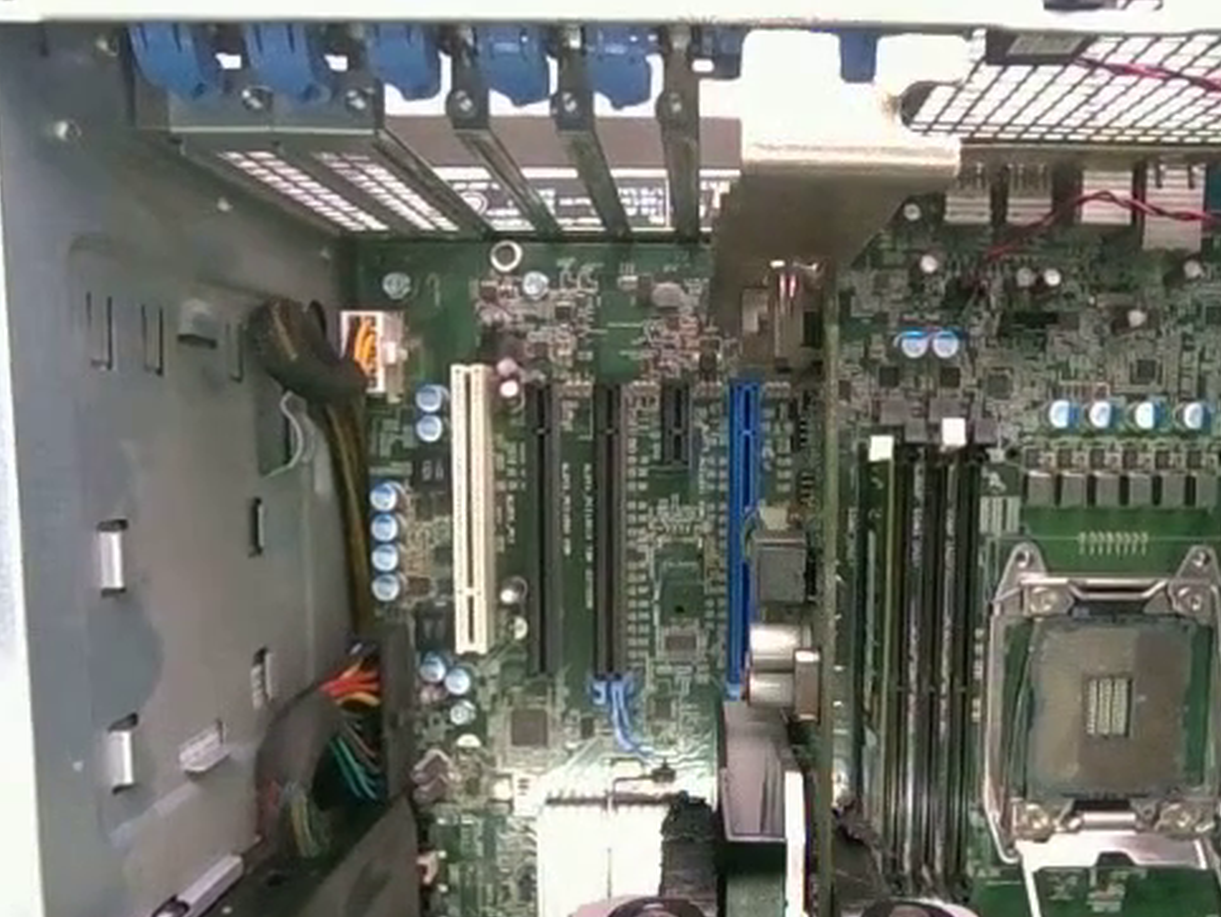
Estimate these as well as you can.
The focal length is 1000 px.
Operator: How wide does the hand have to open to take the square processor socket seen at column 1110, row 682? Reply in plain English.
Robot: Close to 5.5 cm.
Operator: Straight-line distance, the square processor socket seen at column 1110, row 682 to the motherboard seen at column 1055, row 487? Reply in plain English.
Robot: They're about 6.4 cm apart.
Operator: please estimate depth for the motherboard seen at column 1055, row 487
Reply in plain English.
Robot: It's roughly 30.6 cm from the lens.
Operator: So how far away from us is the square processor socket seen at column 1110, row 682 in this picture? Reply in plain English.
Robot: Depth: 31.2 cm.
